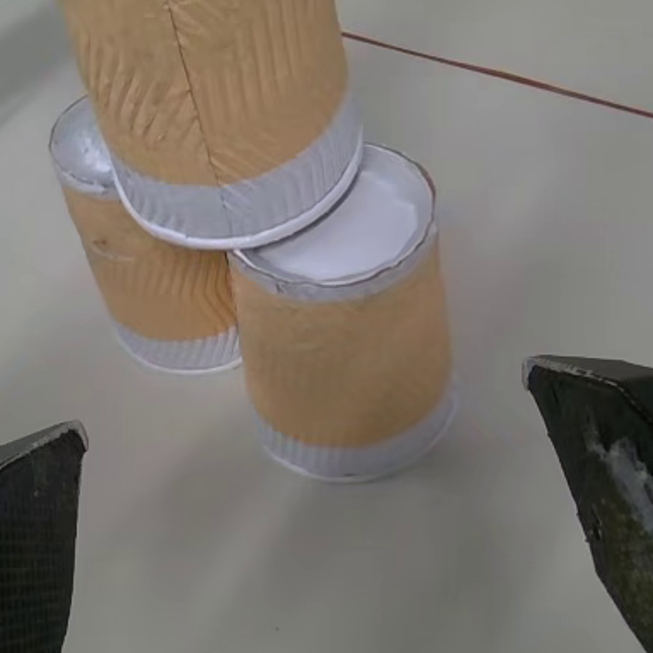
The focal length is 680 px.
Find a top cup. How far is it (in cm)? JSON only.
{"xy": [212, 69], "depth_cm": 13.8}
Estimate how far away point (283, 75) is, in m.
0.144
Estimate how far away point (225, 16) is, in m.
0.131
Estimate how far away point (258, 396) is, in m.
0.211
